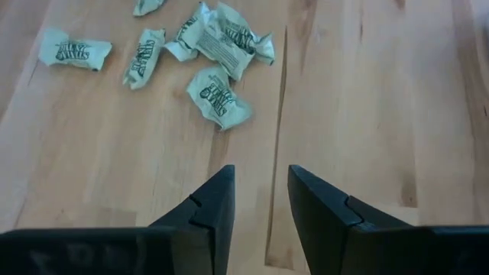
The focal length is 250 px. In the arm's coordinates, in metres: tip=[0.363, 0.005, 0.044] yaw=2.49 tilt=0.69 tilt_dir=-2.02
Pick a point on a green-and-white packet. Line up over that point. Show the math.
Green-and-white packet: pixel (138, 72)
Where the gripper would land: (272, 191)
Error right in the image ≈ -0.095 m
Error up in the image ≈ 0.086 m
Image right, in the arm's axes = (cos(yaw), sin(yaw)) = (cos(2.49), sin(2.49)) = (-0.795, 0.606)
Image up, in the arm's axes = (-sin(yaw), cos(yaw)) = (-0.606, -0.795)
Move = error right × image right + error up × image up = -0.095 × (-0.795, 0.606) + 0.086 × (-0.606, -0.795) = (0.023, -0.126) m
Goal = tip + move = (0.363, 0.005) + (0.023, -0.126) = (0.386, -0.121) m
Length of the move = √(0.023² + (-0.126)²) = 0.128 m
Already lined up (within 0.02 m)? 0.128 ≥ 0.02, so no
